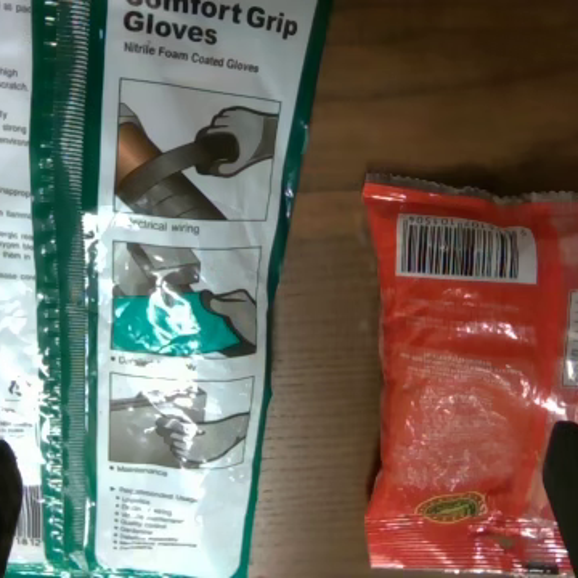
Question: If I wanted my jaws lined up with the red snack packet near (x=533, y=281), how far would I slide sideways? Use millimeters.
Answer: Just about 83 millimeters right.

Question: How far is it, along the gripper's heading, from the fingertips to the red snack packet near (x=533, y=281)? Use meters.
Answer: 0.078 meters in the pointing direction.

